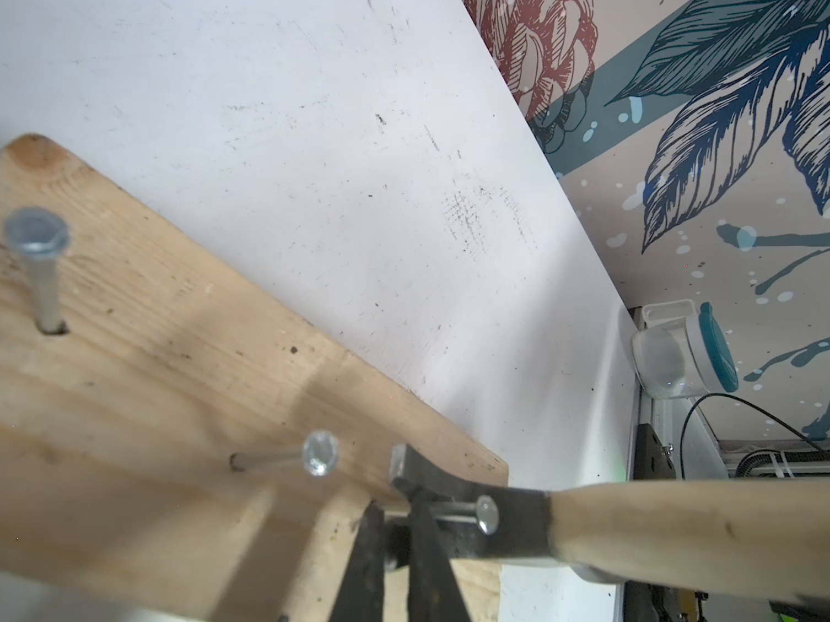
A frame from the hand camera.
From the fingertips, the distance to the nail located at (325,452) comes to 3.8 centimetres.
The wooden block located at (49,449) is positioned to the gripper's left.
